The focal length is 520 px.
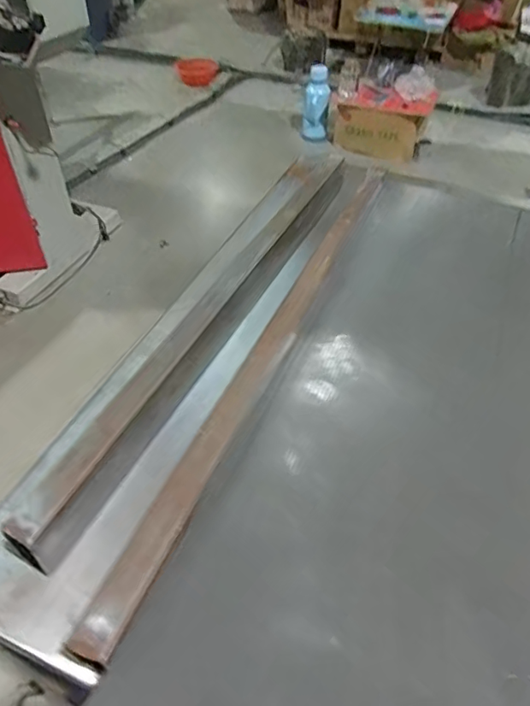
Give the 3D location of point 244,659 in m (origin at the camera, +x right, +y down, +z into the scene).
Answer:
(-0.018, 0.270, 0.456)

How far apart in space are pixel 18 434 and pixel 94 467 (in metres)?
1.325

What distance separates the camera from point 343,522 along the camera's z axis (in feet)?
1.783

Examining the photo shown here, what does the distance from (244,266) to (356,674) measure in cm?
57.7

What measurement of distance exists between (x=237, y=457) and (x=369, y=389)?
20.3 centimetres

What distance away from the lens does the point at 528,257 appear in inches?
35.06

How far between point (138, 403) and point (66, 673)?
0.927 feet

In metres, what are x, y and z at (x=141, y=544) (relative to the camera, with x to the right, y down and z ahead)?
(-0.120, 0.185, 0.502)

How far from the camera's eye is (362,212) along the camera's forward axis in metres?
0.993

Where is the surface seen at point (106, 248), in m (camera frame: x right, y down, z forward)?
(-0.808, -0.533, 2.638)

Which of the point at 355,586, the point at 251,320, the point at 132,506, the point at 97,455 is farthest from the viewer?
the point at 251,320

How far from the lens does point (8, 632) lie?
528 mm

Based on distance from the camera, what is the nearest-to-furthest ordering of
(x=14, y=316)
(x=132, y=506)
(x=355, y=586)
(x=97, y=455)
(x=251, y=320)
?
(x=355, y=586) → (x=97, y=455) → (x=132, y=506) → (x=251, y=320) → (x=14, y=316)

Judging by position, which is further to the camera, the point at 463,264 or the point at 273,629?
the point at 463,264

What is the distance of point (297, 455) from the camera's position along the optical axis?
59.9cm

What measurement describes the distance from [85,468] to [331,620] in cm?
29.5

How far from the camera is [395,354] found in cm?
72.4

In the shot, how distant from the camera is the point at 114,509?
62.3 cm

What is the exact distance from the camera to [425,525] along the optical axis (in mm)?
528

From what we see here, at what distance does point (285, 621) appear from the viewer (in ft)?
1.574

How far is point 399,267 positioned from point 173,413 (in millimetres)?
453

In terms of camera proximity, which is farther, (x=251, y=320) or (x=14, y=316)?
(x=14, y=316)

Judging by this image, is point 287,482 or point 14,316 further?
point 14,316
